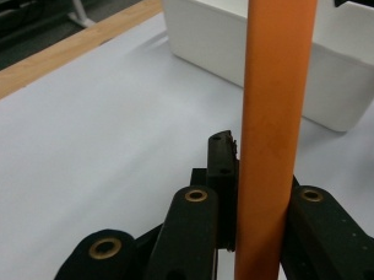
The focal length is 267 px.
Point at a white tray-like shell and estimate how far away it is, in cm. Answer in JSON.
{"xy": [321, 65], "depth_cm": 24.5}
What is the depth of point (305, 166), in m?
0.269
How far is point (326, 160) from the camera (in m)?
0.273
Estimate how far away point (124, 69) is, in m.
0.366
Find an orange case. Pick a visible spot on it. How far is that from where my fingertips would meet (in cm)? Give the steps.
Where the fingertips would meet: pixel (236, 162), depth ≈ 11.4 cm
Orange case: pixel (273, 139), depth ≈ 6.5 cm
Forward = object depth - fingertip depth = 6.5 - 11.4 = -4.9 cm
Right of the fingertips ≈ 0.5 cm
Down from the fingertips ≈ -0.9 cm
Total distance = √(forward² + right² + down²) = √((-4.9)² + 0.5² + (-0.9)²) = 5.0 cm
